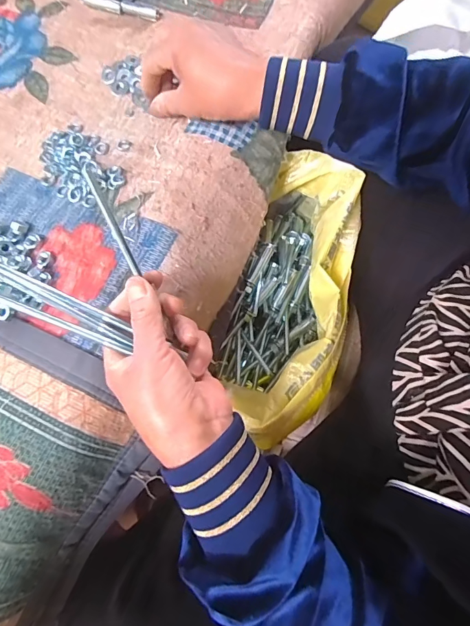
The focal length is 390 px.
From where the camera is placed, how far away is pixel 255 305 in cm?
43.4

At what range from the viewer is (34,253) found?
0.349 m

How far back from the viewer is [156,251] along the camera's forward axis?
339 millimetres

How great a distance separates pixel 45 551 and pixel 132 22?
1.752 feet

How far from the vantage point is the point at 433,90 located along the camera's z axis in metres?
0.296

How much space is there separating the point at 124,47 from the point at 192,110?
0.155 m

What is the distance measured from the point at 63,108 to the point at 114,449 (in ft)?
1.135

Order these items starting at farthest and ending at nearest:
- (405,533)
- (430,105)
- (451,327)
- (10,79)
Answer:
(10,79) > (451,327) > (430,105) > (405,533)

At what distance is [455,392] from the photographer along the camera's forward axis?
269 mm

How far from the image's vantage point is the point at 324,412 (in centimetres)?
48.8

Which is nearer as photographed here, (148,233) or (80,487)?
(80,487)

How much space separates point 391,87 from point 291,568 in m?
0.336

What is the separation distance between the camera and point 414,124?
31.0 cm

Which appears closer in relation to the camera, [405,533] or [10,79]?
[405,533]

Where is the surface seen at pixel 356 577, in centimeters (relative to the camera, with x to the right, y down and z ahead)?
(8.2, 17.9, 26.6)

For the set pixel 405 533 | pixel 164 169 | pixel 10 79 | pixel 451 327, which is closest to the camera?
pixel 405 533

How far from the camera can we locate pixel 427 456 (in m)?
0.310

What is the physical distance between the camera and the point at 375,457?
349mm

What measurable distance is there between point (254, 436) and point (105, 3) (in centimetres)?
49.8

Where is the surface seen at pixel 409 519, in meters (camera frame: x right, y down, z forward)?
(0.115, 0.136, 0.259)

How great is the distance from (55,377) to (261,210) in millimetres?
248

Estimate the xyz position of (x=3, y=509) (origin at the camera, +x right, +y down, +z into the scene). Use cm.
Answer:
(-15.8, 13.5, 27.0)

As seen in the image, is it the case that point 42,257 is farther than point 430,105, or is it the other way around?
point 42,257
